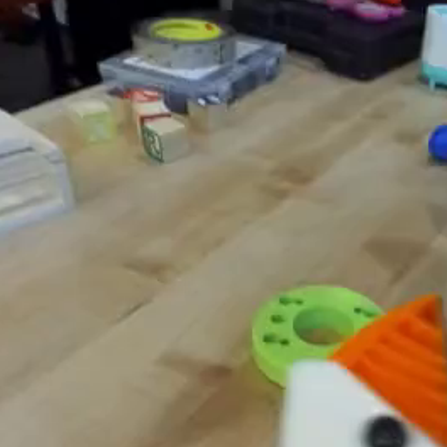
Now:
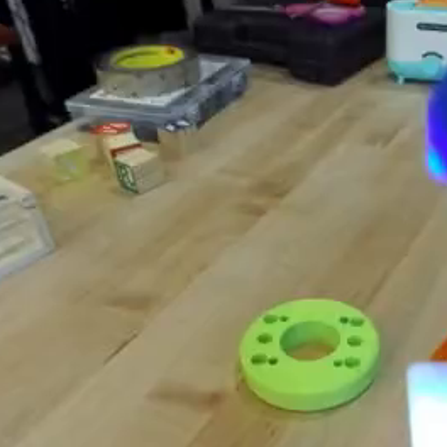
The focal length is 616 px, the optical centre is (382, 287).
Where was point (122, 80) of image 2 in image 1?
[158, 49]
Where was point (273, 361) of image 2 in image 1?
[284, 342]
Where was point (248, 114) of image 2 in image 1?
[277, 98]
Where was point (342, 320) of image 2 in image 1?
[356, 310]
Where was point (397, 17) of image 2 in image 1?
[436, 22]
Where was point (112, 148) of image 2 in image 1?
[142, 114]
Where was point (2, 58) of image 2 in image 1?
[30, 15]
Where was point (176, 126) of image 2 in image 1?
[207, 101]
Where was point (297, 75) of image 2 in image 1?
[330, 66]
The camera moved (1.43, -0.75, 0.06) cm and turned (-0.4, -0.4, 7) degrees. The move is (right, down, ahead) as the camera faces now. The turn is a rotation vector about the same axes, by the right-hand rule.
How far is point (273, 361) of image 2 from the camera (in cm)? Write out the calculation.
In image 1: (284, 342)
Lens distortion: small
Without the rotation = (284, 342) rotated by (0.4, 0.4, -7) degrees = (296, 349)
Disparity in x = 296 − 273 = 23 px
Pixels from centre = 296 − 382 = -86 px
Depth = (focal length × move right − pixels from centre × move ahead) ÷ disparity = (616 × 1.43 − (-86) × 0.06) ÷ 23 = (880.88 − (-5.16)) ÷ 23 = 886.04 ÷ 23 = 38.5 cm
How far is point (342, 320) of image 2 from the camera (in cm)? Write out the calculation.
In image 1: (356, 310)
Lens distortion: small
Without the rotation = (356, 310) rotated by (0.4, 0.4, -7) degrees = (363, 308)
Disparity in x = 363 − 342 = 21 px
Pixels from centre = 363 − 382 = -19 px
Depth = (focal length × move right − pixels from centre × move ahead) ÷ disparity = (616 × 1.43 − (-19) × 0.06) ÷ 21 = (880.88 − (-1.14)) ÷ 21 = 882.02 ÷ 21 = 42.0 cm
